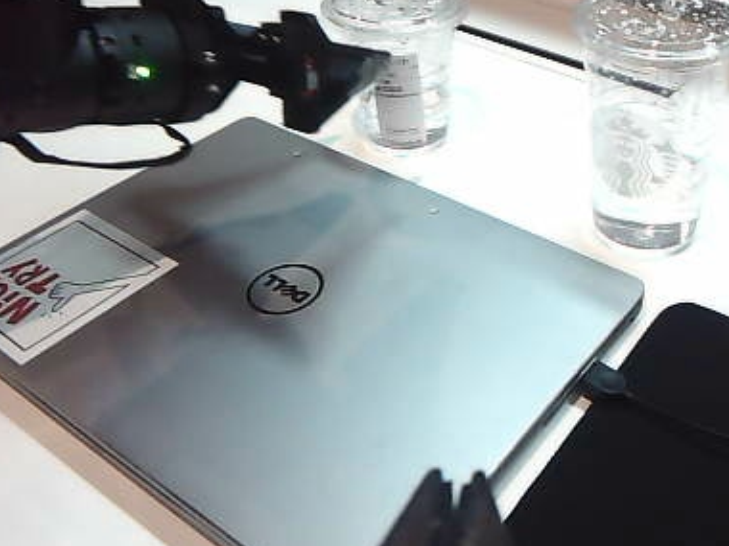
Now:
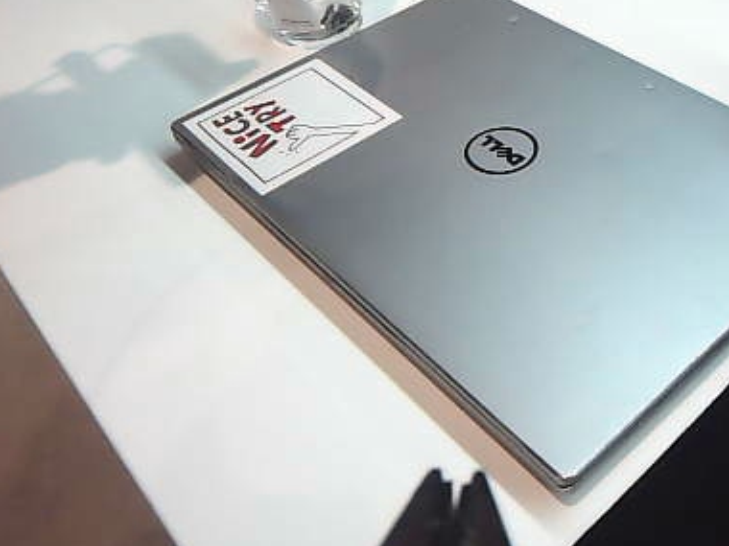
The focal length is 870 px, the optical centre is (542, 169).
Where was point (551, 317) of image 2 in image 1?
[339, 458]
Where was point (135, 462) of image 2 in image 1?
out of view
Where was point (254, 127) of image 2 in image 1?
[12, 290]
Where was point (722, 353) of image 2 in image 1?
[512, 470]
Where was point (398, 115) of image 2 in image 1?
[173, 263]
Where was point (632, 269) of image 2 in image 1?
[420, 397]
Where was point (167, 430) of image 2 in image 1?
out of view
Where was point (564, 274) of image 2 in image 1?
[352, 411]
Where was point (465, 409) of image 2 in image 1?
out of view
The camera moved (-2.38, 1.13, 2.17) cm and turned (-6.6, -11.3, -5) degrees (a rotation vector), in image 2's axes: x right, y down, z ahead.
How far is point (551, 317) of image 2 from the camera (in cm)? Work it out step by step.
In image 1: (339, 458)
Lens distortion: small
Without the rotation = (339, 458) rotated by (6.6, 11.3, 5) degrees = (499, 334)
Parallax in x = 499 − 551 = -52 px
Pixels from centre = 499 − 542 = -43 px
Depth = (focal length × move right − pixels from centre × move ahead) / parallax = (870 × (-2.38) − (-43) × 2.17) / (-52) = (-2070.6 − (-93.31)) / (-52) = -1977.29 / (-52) = 38.0 cm
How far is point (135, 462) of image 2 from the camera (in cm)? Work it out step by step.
In image 1: out of view, so can't triangulate
Depth by eye ≈ 35.7 cm
